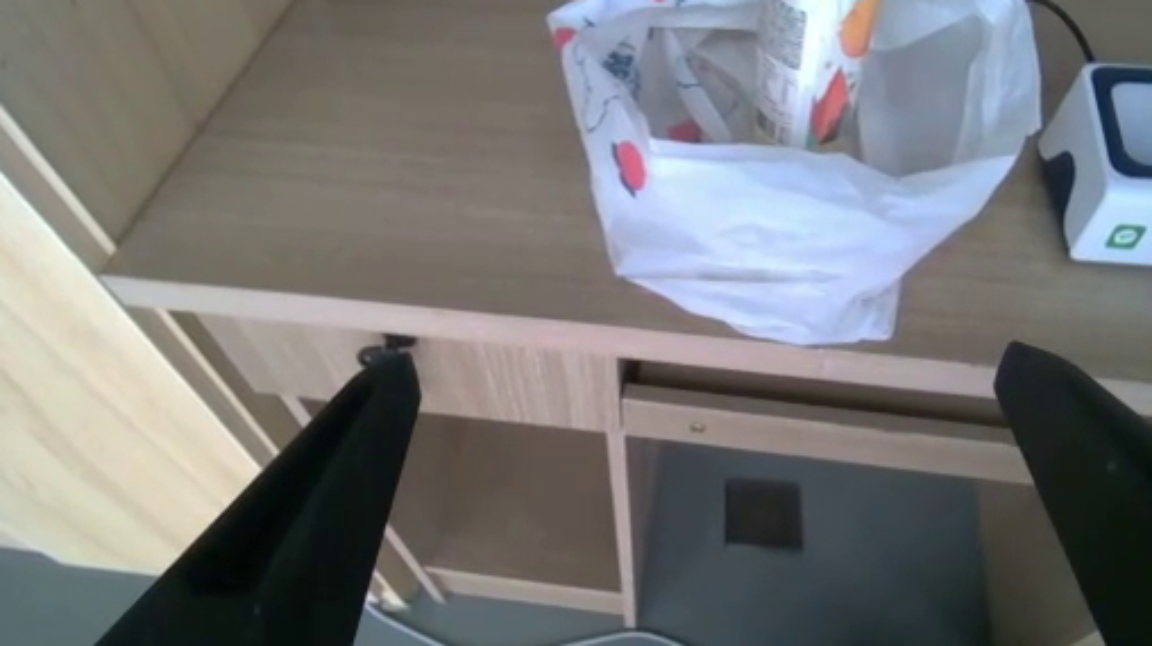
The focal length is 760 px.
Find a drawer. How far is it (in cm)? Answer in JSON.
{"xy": [817, 404], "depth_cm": 52.5}
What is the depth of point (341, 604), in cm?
9.6
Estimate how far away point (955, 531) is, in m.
1.12
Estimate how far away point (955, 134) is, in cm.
47.7
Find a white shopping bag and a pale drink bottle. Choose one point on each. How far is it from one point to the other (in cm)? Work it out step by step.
White shopping bag: at (772, 211), depth ≈ 37.8 cm
Pale drink bottle: at (812, 41), depth ≈ 43.3 cm
Offset in the image plane ≈ 11.9 cm
Depth offset = 43.3 − 37.8 = 5.5 cm
Total distance = √(offset in the image plane² + depth offset²) = √(11.9² + 5.5²) = 13.1 cm
